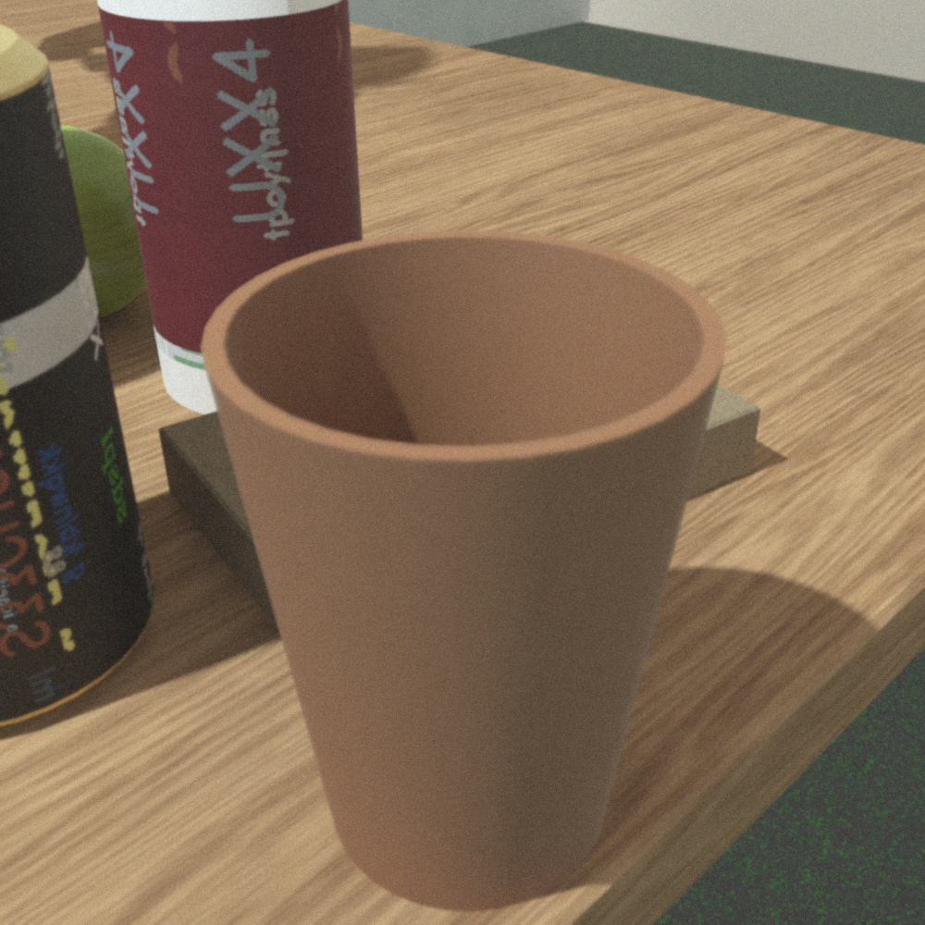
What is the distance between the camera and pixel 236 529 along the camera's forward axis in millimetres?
245

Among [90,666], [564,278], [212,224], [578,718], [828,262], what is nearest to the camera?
[578,718]

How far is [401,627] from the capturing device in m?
0.14

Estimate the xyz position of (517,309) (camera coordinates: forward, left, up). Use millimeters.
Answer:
(185, -9, 25)

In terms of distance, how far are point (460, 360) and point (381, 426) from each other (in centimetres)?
1.8

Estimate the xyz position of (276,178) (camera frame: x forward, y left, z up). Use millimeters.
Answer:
(285, 48, 73)

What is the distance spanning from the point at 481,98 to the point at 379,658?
527 millimetres

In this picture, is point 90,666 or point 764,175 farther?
point 764,175

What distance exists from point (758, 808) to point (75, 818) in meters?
0.14

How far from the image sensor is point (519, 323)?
0.609 ft

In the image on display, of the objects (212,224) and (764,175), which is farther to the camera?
(764,175)

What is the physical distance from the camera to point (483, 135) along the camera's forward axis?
22.04 inches

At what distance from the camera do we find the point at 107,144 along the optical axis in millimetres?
356

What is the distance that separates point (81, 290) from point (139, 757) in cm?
8.8

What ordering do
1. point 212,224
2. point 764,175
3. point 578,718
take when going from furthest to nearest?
point 764,175, point 212,224, point 578,718

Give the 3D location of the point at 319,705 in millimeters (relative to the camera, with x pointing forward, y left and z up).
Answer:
(165, 21, -36)

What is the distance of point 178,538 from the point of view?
27.1cm

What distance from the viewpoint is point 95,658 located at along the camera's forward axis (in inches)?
8.69

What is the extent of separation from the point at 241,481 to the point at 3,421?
0.06 metres

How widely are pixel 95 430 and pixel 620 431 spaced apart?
11.7 centimetres

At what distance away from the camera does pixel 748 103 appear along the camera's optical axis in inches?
161.49

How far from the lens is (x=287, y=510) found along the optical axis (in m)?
0.14
